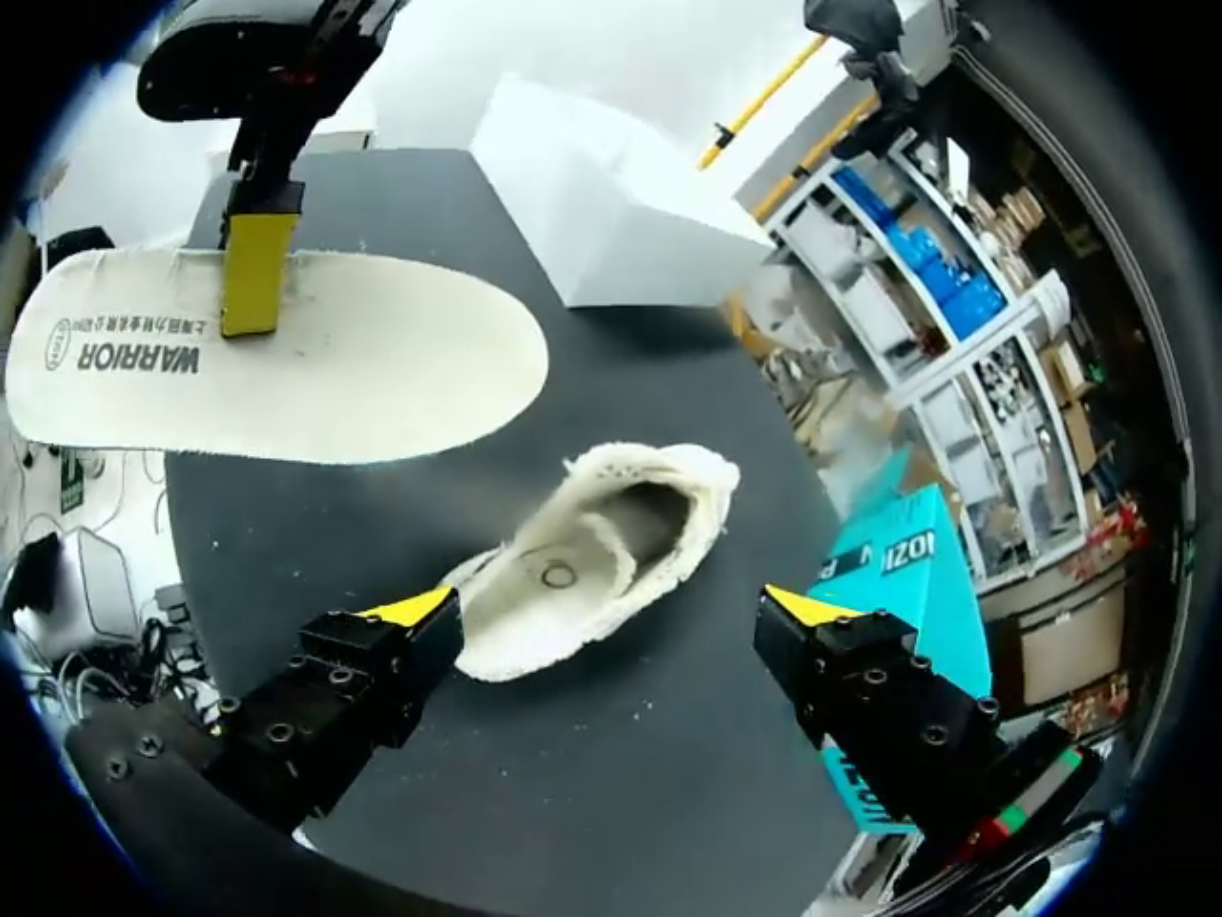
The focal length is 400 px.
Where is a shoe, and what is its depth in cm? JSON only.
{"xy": [592, 554], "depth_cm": 27.1}
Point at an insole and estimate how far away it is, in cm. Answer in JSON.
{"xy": [287, 365], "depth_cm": 9.9}
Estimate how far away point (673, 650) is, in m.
0.29
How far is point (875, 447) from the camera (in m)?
1.75
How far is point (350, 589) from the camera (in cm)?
19.8
